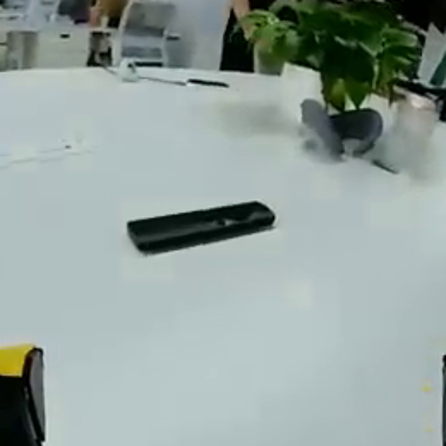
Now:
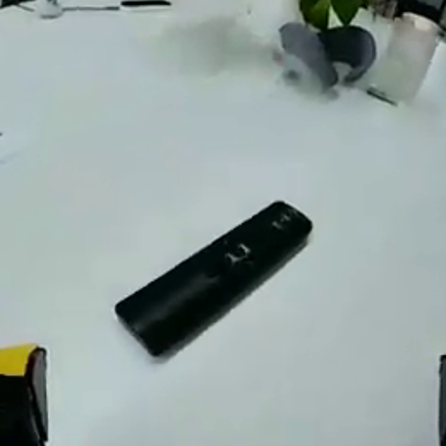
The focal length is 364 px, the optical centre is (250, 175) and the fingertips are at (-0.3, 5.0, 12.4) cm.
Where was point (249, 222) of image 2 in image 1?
[233, 207]
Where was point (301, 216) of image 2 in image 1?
[269, 212]
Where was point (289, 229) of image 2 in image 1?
[258, 218]
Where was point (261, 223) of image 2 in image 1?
[241, 210]
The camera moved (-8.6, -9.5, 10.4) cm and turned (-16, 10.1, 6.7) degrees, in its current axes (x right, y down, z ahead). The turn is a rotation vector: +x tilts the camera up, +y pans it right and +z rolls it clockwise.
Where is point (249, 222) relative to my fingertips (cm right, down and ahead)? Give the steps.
In image 1: (233, 207)
Lens distortion: small
Without the rotation = (233, 207) rotated by (16, -10.1, -6.7) degrees = (164, 110)
Shift in y = 110 - 222 = -112 px
Pixels from centre = 110 - 175 = -65 px
Depth = (focal length * move down - pixels from centre * move ahead) / shift = (364 * (-9.5) - (-65) * 10.4) / (-112) = (-3458 - (-676)) / (-112) = -2782 / (-112) = 24.8 cm
Right of the camera = (x - centre x) * depth / focal length = (249 - 250) * 24.8 / 364 = -0.1 cm
Down from the camera = (y - centre y) * depth / focal length = (222 - 175) * 24.8 / 364 = 3.2 cm
From the fingertips = (right, down, depth) - fingertips = (-0.1, 3.2, 24.8) - (-0.3, 5.0, 12.4) = (0.2, -1.8, 12.4) cm
Is that point where the fingertips would close? no
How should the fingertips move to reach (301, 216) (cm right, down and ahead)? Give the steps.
In image 1: (269, 212)
Lens distortion: small
Without the rotation = (269, 212) rotated by (16, -10.1, -6.7) degrees = (202, 111)
Shift in y = 111 - 216 = -105 px
Pixels from centre = 111 - 175 = -64 px
Depth = (focal length * move down - pixels from centre * move ahead) / shift = (364 * (-9.5) - (-64) * 10.4) / (-105) = (-3458 - (-665.6)) / (-105) = -2792.4 / (-105) = 26.6 cm
Right of the camera = (x - centre x) * depth / focal length = (301 - 250) * 26.6 / 364 = 3.7 cm
Down from the camera = (y - centre y) * depth / focal length = (216 - 175) * 26.6 / 364 = 3.0 cm
From the fingertips = (right, down, depth) - fingertips = (3.7, 3.0, 26.6) - (-0.3, 5.0, 12.4) = (4.0, -2.0, 14.2) cm
Is that point where the fingertips would close? no
